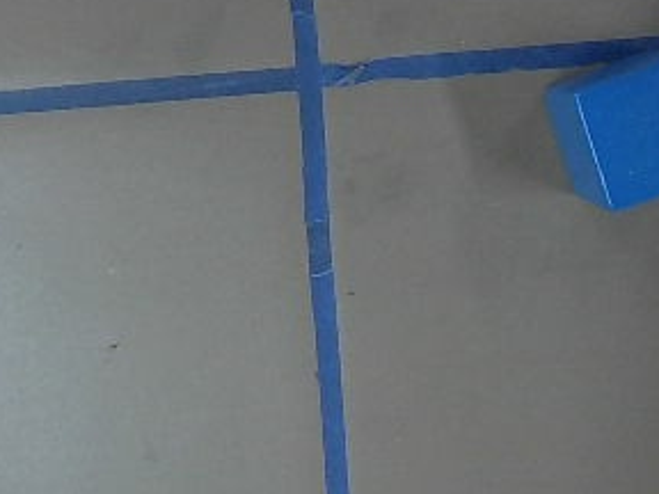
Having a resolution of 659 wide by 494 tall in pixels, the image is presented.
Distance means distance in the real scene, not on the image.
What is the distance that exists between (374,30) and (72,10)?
0.13m

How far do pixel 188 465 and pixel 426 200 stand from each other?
6.32 inches

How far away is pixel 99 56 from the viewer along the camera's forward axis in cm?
44.4

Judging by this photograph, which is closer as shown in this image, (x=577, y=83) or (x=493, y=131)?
(x=577, y=83)

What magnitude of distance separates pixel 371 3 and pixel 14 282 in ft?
0.64

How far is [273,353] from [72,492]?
0.11 meters

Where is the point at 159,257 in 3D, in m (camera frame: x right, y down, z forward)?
(-0.075, 0.004, 0.460)

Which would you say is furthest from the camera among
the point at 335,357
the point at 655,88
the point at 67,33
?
the point at 335,357

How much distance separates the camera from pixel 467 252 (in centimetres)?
46.5

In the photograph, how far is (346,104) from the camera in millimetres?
452

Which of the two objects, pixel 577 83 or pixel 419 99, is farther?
pixel 419 99

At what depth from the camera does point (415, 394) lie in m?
0.47

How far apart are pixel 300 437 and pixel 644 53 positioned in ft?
0.73

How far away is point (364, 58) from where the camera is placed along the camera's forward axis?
1.472 ft

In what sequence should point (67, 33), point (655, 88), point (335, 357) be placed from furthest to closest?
point (335, 357) > point (67, 33) > point (655, 88)

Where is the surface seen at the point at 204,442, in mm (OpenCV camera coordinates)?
(-56, 88, 475)

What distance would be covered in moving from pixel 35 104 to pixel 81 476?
168 mm

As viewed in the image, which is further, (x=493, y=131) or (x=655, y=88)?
(x=493, y=131)

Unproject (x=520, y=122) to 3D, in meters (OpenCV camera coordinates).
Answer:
(0.082, -0.053, 0.456)

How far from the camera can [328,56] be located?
448 millimetres

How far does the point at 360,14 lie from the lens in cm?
44.5

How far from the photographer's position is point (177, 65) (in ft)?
1.46

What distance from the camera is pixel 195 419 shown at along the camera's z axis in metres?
0.47
